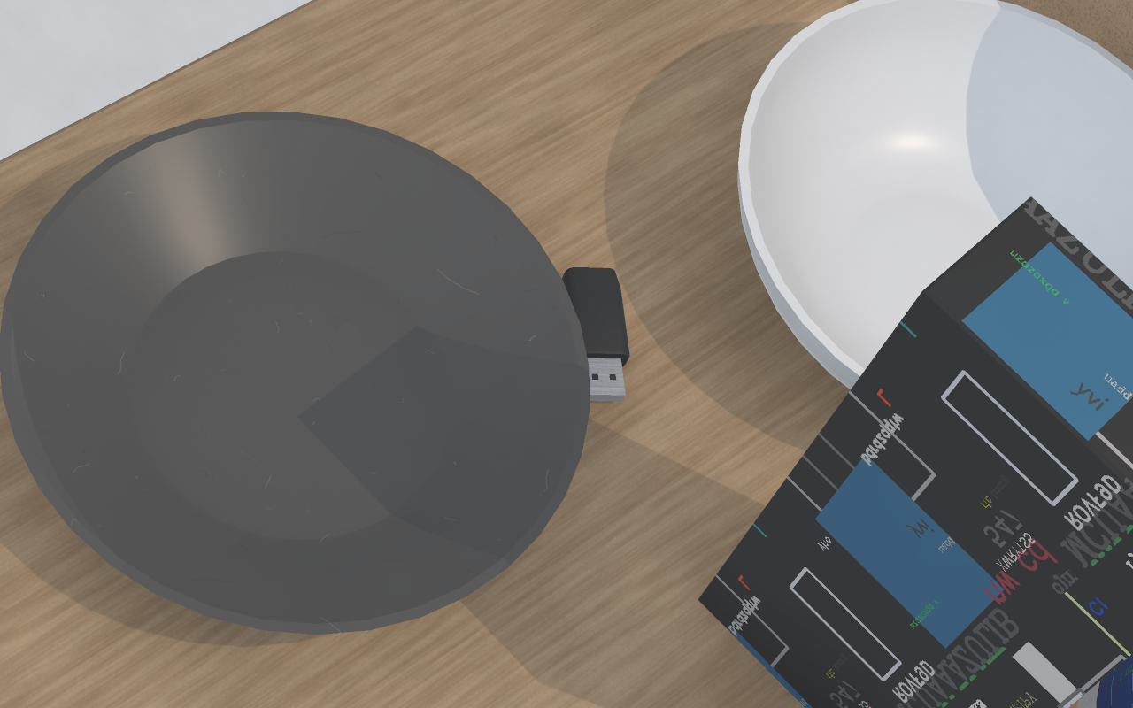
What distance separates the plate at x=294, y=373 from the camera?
I'd say 26.3 inches.
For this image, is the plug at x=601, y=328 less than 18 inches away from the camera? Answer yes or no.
No.
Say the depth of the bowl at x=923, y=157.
The bowl at x=923, y=157 sits about 29.8 inches away.
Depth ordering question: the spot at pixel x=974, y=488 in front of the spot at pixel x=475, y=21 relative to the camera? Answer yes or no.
Yes.
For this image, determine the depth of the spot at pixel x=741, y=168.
I'd estimate 27.0 inches.
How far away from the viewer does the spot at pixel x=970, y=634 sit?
22.9 inches.
